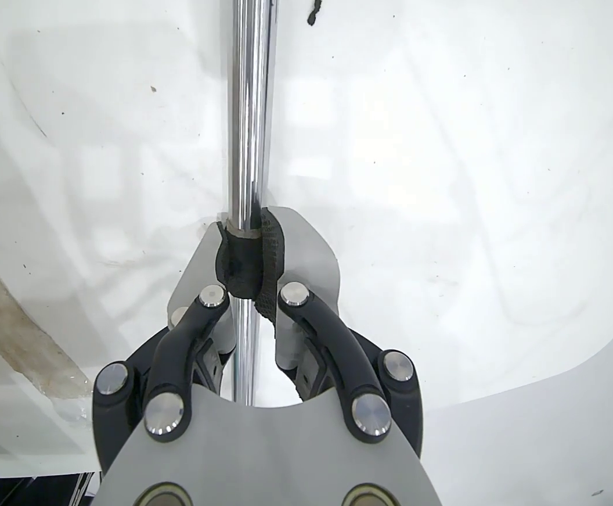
Input: Please tell me the depth of point (32, 162) as seen from the camera. Use a full sentence.
Output: Point (32, 162) lies at roughly 10 cm from the camera.
Input: Is distance camera to point (341, 316) smaller than 10 cm?
Output: No
Input: How far off is the rod at pixel (251, 87) from whoever took this picture? Use a full sentence.
Output: In this image, the depth of the rod at pixel (251, 87) is roughly 9 cm.
Input: Relative to the camera, is point (26, 454) nearer than point (30, 332)?
Output: No
Input: How far off is point (240, 368) from whoever took this picture? Use a full sentence.
Output: The distance between the lens and point (240, 368) is 15 cm.
